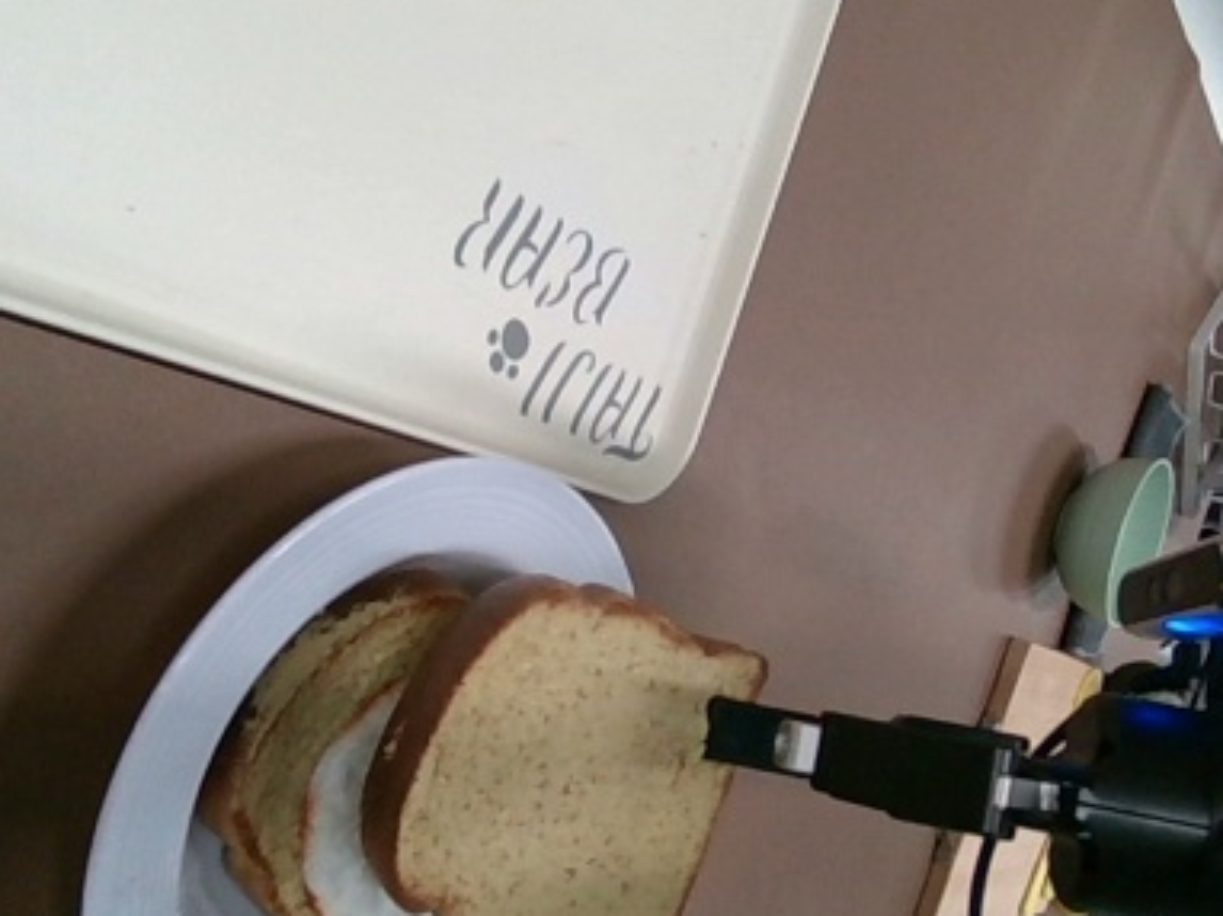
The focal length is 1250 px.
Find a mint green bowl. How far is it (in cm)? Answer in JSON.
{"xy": [1118, 514], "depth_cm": 89.4}
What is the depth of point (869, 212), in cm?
58.2
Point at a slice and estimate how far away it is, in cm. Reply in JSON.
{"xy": [542, 802], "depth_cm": 36.6}
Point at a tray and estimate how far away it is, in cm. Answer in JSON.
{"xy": [356, 81], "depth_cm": 33.4}
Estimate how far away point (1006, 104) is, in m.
0.670
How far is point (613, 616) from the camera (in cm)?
37.3
